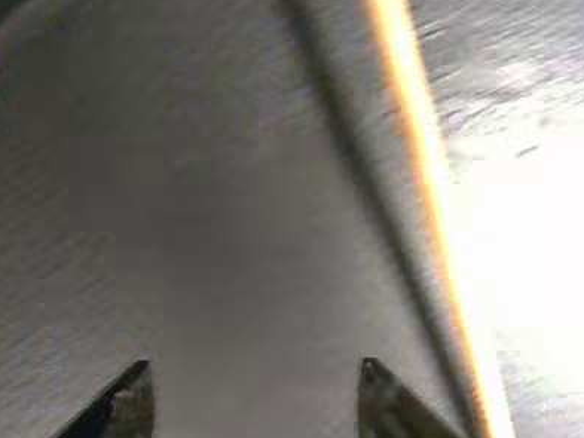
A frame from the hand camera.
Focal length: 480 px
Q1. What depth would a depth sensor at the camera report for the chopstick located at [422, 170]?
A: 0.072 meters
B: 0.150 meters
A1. B: 0.150 meters

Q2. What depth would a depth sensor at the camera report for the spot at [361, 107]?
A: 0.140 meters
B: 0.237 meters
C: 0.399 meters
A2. A: 0.140 meters

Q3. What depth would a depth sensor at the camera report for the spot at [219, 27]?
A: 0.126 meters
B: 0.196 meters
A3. A: 0.126 meters

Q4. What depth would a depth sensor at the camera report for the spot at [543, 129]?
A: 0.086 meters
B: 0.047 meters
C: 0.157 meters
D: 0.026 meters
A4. C: 0.157 meters

